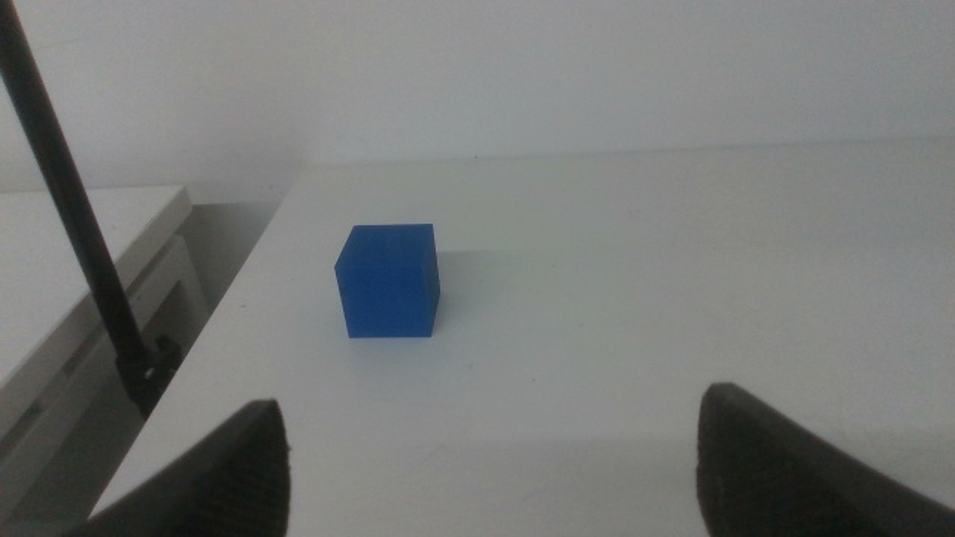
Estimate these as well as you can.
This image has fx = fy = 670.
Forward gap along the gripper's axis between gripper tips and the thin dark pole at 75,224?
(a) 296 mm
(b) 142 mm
(a) 296 mm
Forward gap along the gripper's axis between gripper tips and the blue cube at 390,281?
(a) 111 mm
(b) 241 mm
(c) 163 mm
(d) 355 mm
(b) 241 mm
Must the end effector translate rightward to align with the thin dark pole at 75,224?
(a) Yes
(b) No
(b) No
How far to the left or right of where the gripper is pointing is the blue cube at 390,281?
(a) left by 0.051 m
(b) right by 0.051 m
(a) left by 0.051 m
